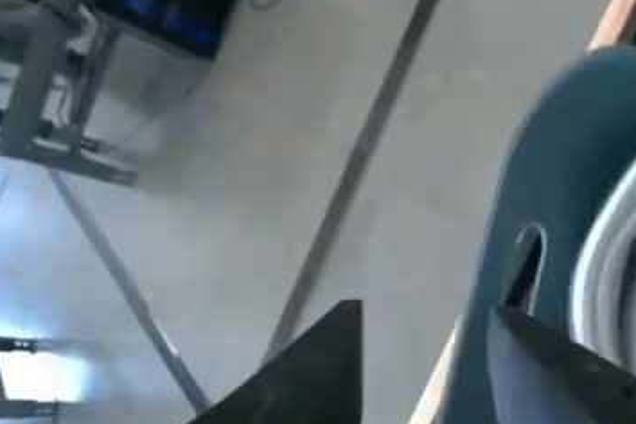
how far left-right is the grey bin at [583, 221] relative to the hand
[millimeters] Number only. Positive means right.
51

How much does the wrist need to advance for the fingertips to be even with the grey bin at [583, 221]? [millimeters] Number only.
65

